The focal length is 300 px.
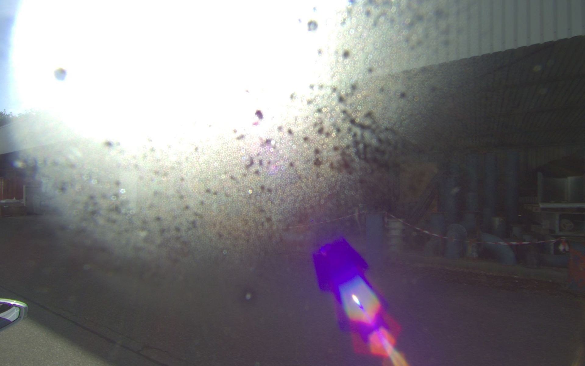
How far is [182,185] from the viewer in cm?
1054

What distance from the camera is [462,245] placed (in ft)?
21.5

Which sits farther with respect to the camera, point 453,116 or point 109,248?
point 453,116

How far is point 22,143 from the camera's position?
17.8 metres

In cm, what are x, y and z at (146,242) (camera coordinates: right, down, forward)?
(-417, 148, 849)

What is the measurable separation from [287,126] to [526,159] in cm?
1332

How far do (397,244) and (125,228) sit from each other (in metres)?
10.3

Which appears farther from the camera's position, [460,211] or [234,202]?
[234,202]

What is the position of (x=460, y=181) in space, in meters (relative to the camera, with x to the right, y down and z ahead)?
(5.01, -0.21, 8.93)

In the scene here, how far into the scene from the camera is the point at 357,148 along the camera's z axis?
20005mm

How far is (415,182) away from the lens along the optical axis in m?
13.5

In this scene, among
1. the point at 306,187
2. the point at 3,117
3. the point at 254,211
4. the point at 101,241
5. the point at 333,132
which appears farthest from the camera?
the point at 3,117

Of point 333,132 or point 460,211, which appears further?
point 333,132

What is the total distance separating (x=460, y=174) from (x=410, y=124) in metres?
6.07

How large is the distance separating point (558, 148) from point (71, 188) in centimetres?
2810

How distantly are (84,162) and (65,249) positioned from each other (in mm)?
30684

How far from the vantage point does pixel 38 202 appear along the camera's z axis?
65.8 ft

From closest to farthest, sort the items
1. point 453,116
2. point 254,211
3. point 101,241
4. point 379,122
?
point 101,241 → point 254,211 → point 453,116 → point 379,122

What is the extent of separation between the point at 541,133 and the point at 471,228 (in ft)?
37.3

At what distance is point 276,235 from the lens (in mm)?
8289

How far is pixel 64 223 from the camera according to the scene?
1381 centimetres

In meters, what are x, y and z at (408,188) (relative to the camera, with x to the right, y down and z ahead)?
(5.28, -0.01, 13.65)

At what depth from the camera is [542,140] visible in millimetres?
15935
